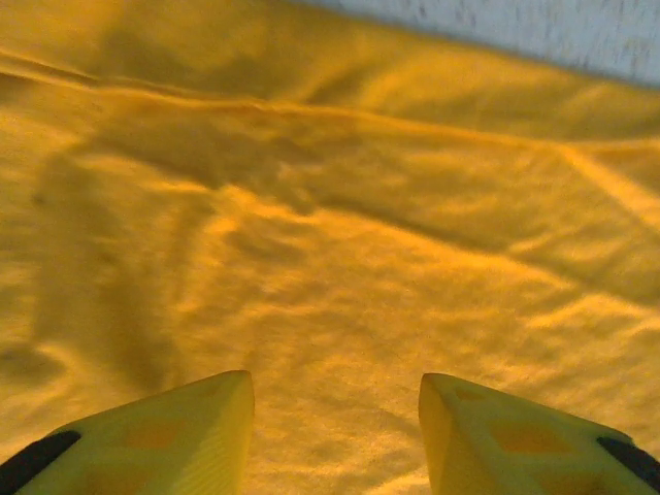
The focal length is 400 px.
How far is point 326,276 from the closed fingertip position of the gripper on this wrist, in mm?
72

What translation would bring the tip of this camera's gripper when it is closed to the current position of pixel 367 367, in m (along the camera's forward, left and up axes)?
(0.076, -0.015, -0.016)

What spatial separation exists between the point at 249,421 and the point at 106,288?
9.5 cm

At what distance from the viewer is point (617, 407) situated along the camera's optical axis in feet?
0.607

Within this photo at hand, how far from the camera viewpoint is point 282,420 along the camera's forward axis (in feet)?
0.550

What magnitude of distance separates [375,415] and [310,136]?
4.69 inches

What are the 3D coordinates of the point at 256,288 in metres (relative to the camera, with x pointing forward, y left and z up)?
(0.160, 0.029, -0.016)

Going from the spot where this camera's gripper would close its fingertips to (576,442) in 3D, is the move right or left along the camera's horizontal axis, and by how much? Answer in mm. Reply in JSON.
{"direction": "right", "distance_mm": 37}

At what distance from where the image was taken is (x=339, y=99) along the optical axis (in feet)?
0.497

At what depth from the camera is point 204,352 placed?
16.1cm

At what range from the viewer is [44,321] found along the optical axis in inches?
6.01

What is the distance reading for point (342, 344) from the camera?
0.545 feet

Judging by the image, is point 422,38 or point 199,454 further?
point 422,38

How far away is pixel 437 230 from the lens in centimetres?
16.3

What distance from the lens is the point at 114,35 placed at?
140mm

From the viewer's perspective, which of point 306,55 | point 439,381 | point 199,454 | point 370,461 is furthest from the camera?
point 370,461

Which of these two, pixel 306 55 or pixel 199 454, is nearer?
pixel 199 454

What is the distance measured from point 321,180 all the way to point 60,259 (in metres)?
0.103

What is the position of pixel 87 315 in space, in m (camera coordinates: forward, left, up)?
(0.154, 0.094, -0.026)

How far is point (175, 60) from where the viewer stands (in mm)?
144

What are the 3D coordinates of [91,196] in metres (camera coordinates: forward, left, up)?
(0.149, 0.089, 0.019)

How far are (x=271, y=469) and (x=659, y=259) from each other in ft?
0.635

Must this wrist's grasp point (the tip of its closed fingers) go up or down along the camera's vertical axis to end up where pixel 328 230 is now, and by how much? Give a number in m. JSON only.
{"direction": "up", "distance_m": 0.041}

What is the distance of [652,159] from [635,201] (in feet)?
0.060

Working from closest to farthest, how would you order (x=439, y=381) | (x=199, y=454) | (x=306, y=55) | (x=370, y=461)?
(x=199, y=454), (x=439, y=381), (x=306, y=55), (x=370, y=461)

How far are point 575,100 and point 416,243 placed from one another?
8.7cm
